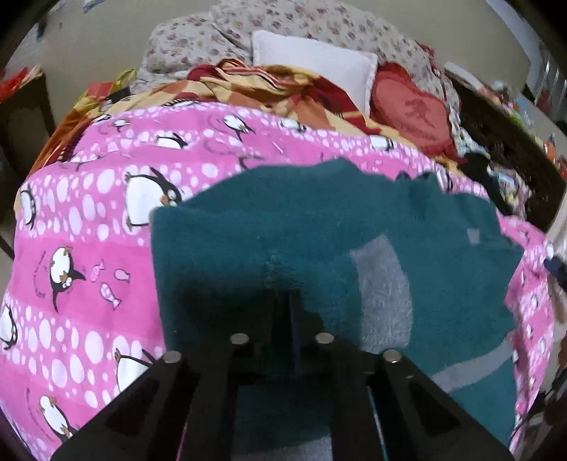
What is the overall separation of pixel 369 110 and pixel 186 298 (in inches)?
27.97

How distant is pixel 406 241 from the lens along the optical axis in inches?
5.96

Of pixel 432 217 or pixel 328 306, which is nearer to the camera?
pixel 328 306

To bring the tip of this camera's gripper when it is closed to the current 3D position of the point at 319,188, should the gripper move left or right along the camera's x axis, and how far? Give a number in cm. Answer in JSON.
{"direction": "right", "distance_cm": 2.8}

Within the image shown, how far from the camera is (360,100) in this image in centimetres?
54.3

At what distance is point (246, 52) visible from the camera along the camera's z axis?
1.606ft

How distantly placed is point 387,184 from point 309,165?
80 millimetres

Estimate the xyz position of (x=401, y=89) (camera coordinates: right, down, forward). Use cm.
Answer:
(41.9, -51.9, 54.4)

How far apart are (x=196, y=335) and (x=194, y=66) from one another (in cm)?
73.7

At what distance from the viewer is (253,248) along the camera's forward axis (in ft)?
0.420

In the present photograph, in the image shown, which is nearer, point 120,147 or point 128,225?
point 128,225

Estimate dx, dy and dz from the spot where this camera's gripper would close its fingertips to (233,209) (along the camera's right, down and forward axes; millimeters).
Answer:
(-31, -54, 7)

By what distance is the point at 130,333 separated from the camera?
11.3cm

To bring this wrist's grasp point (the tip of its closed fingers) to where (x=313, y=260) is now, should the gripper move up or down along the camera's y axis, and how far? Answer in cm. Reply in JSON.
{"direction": "up", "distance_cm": 2.2}

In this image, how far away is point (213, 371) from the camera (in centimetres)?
6.0

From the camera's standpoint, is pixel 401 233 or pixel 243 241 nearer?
pixel 243 241

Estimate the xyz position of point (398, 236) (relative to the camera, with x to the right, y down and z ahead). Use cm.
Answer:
(9.0, -0.2, 15.2)

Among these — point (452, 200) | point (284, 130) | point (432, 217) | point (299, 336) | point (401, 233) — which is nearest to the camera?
point (299, 336)

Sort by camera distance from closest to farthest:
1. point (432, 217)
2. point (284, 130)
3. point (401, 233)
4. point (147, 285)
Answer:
point (147, 285) → point (401, 233) → point (432, 217) → point (284, 130)

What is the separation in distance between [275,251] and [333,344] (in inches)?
2.65

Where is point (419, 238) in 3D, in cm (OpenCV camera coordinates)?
(11.7, 0.0, 15.8)

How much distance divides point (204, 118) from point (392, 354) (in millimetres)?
331

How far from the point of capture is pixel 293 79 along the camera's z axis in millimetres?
425

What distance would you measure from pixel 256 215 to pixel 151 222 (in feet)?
0.231

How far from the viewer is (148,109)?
0.275m

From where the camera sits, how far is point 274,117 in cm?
32.7

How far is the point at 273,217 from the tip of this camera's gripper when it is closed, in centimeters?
4.9
